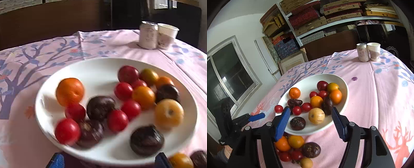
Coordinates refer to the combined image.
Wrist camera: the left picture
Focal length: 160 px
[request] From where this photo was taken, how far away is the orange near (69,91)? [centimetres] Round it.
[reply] 24
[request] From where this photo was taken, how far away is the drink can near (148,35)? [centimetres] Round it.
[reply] 50
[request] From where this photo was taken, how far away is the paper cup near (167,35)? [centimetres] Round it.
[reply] 50
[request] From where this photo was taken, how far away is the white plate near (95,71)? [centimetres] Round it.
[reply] 34
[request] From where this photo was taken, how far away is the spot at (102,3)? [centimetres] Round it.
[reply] 114
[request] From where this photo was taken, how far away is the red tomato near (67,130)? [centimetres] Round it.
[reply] 16
